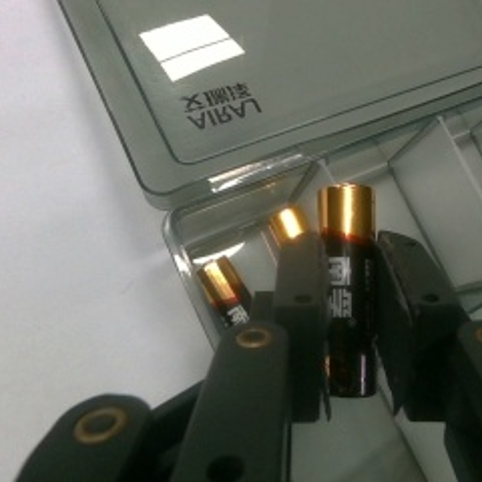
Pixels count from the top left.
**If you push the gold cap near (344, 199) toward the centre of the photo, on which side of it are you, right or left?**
right

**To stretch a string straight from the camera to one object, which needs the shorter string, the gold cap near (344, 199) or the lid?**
the gold cap

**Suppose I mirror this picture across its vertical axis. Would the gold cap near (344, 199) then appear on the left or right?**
left

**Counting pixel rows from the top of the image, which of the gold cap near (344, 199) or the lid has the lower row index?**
the lid

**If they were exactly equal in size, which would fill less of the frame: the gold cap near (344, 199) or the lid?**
the lid

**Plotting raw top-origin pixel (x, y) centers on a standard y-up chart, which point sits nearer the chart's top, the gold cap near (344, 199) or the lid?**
the gold cap

